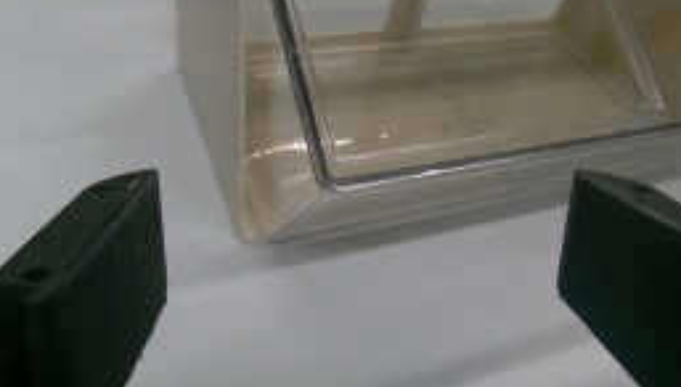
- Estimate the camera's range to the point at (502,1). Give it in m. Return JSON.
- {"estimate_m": 0.373}
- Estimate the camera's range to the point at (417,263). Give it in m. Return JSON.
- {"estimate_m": 0.246}
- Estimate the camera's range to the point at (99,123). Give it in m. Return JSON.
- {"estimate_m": 0.269}
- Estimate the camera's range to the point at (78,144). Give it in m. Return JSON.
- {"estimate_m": 0.257}
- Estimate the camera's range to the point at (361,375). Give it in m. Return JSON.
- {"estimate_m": 0.206}
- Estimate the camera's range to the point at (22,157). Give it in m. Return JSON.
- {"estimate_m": 0.246}
